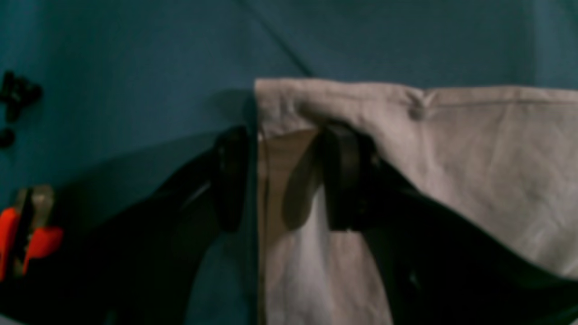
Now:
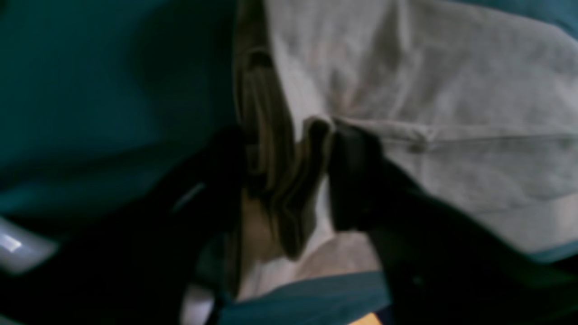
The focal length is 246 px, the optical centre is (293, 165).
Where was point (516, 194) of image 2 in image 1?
out of view
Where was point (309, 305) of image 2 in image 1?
out of view
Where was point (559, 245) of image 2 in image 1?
out of view
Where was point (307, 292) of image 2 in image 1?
out of view
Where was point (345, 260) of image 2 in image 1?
out of view
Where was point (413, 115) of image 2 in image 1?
out of view
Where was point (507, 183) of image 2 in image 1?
out of view
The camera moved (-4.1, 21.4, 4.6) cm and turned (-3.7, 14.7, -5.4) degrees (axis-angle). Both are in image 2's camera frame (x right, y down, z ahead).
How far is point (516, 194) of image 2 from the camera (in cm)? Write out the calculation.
Match in image 1: out of view, so can't triangulate
Depth by eye ≈ 15.5 cm
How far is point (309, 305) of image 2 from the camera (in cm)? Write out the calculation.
Match in image 1: out of view, so can't triangulate
Depth by eye ≈ 13.1 cm
